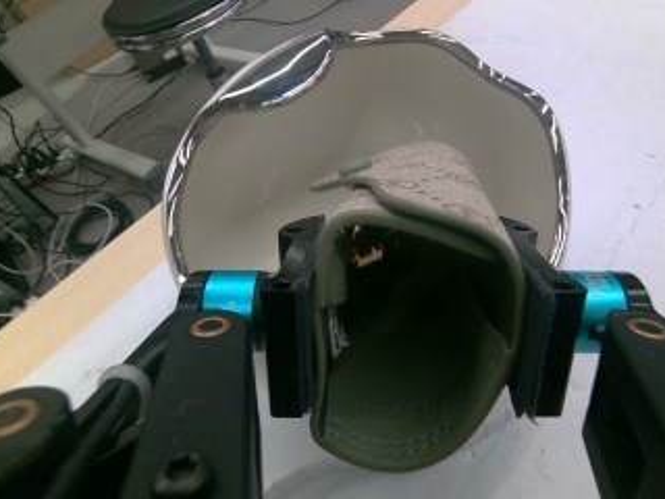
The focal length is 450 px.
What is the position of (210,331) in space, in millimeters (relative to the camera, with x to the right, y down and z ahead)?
(-19, 13, 73)

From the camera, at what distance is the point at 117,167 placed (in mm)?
1470

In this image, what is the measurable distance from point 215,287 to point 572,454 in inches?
5.76

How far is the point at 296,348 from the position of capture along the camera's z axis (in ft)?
0.27

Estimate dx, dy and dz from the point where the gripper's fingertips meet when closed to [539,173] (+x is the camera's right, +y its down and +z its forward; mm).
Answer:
(51, -33, 32)

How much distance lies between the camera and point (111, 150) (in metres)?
1.51

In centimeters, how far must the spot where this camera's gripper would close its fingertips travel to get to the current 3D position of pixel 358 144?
9.3

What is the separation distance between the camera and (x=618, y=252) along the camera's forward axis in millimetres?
200

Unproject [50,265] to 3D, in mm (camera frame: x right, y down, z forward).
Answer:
(-790, 44, 1322)

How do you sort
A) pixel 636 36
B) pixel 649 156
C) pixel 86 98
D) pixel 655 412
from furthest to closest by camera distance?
pixel 86 98 > pixel 636 36 > pixel 649 156 > pixel 655 412

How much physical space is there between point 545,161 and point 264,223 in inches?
4.11

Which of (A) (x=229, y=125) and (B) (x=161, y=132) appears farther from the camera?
(B) (x=161, y=132)

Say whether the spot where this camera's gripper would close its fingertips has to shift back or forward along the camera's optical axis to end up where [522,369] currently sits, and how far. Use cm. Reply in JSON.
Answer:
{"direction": "back", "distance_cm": 2.8}

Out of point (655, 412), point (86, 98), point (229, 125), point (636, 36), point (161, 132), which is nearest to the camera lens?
point (655, 412)

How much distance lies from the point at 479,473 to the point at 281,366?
0.12 meters

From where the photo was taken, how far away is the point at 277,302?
80 mm

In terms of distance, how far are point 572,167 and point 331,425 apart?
21.0 cm

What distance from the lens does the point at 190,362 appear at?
0.216 feet

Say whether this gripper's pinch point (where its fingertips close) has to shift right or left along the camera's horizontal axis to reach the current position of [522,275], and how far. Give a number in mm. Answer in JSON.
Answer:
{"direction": "right", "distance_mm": 19}

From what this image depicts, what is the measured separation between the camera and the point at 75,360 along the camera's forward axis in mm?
250

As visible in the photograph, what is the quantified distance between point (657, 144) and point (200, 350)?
0.27 m

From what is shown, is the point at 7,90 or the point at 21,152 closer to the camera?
the point at 21,152

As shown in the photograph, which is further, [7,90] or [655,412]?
[7,90]

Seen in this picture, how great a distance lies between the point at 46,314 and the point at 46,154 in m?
1.64

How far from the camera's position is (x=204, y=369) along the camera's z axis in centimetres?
6.4

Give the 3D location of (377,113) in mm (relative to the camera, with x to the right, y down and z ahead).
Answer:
(18, -55, 182)

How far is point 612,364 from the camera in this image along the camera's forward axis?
0.07 metres
